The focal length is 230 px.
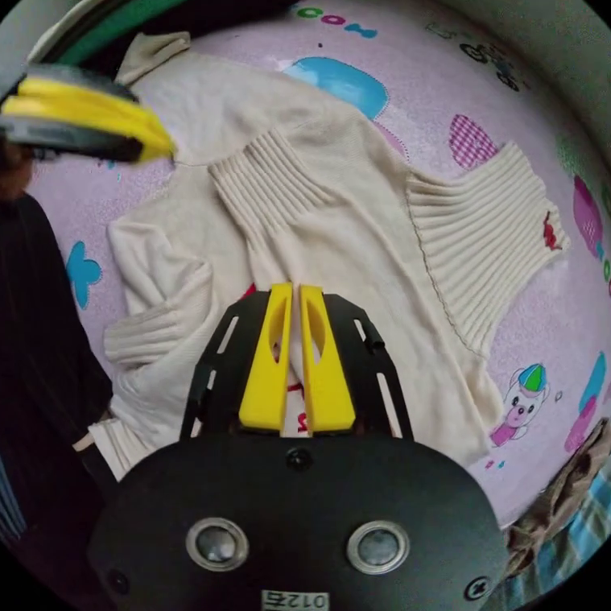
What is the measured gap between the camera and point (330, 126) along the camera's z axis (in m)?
0.162

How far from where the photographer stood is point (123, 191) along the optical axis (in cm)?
18.5

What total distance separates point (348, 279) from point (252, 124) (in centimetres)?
17.7

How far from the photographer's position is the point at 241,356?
7.8 cm

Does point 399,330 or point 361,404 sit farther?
point 399,330

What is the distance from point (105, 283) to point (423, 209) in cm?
33.6

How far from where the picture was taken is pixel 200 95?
17.1 centimetres

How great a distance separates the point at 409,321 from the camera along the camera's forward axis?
0.177 m

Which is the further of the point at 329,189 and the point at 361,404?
the point at 329,189

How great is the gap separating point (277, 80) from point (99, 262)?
0.954ft

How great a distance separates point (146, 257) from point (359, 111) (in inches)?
9.64

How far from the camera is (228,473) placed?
0.142ft

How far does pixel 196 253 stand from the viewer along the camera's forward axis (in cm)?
17.9

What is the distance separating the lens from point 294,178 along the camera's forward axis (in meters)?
0.166

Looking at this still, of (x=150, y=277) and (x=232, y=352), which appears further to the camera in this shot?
(x=150, y=277)

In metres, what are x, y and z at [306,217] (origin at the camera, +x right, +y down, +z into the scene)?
(0.001, -0.069, 0.168)

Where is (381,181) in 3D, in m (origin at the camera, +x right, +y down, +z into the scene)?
(0.067, -0.104, 0.168)

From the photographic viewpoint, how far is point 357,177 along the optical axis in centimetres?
16.9

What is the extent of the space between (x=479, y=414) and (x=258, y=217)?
0.280 metres

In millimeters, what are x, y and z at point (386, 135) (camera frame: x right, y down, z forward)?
(78, -156, 166)

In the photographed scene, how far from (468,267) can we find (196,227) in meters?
0.247
